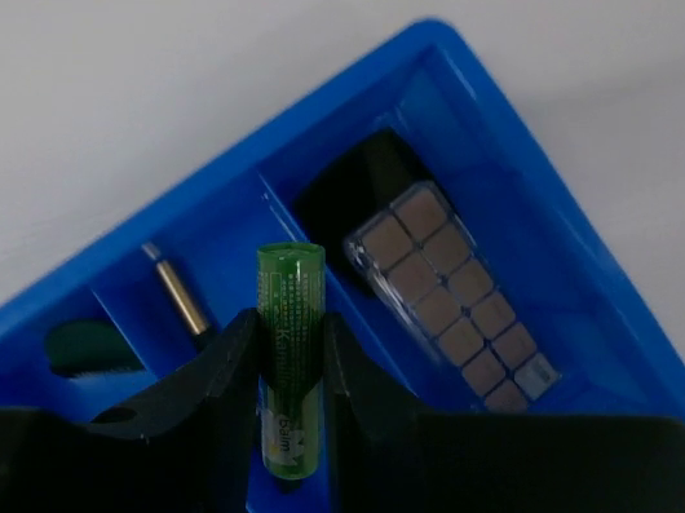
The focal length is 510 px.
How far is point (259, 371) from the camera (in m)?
0.130
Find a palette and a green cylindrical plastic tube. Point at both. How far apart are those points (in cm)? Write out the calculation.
Palette: at (416, 255), depth: about 23.6 cm
Green cylindrical plastic tube: at (292, 268), depth: about 12.7 cm
Offset across the image: about 5.4 cm
Depth offset = 23.6 - 12.7 = 10.9 cm
Distance = sqrt(offset across the image^2 + depth offset^2) = sqrt(5.4^2 + 10.9^2) = 12.2 cm
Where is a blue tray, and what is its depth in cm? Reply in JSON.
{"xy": [421, 85], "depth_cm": 21.5}
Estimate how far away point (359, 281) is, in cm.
24.4
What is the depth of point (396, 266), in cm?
23.6
